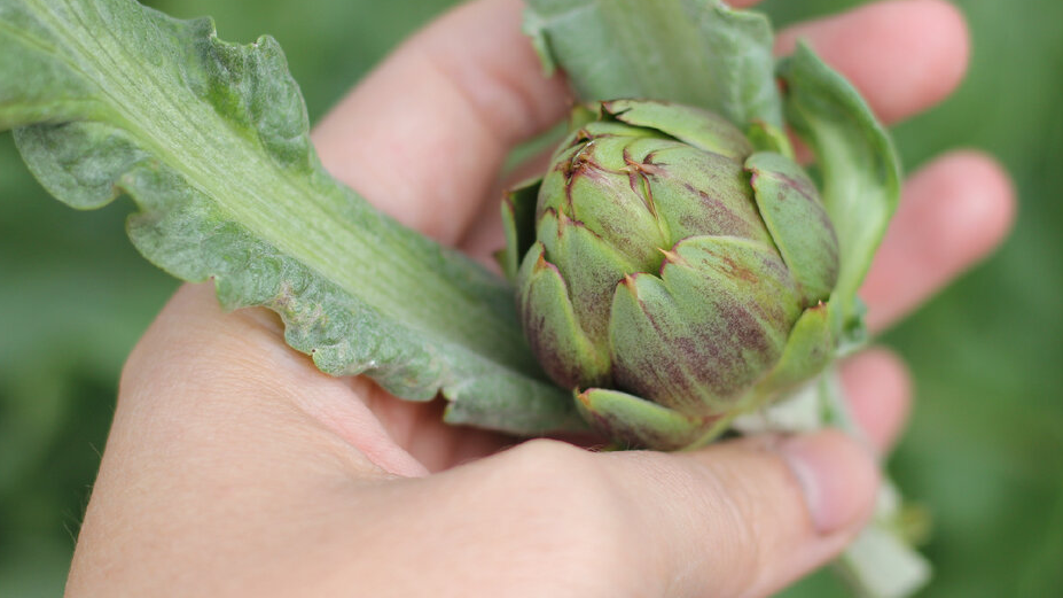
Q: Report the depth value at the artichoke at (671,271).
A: Its depth is about 21.9 centimetres.
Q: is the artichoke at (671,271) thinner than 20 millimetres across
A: no
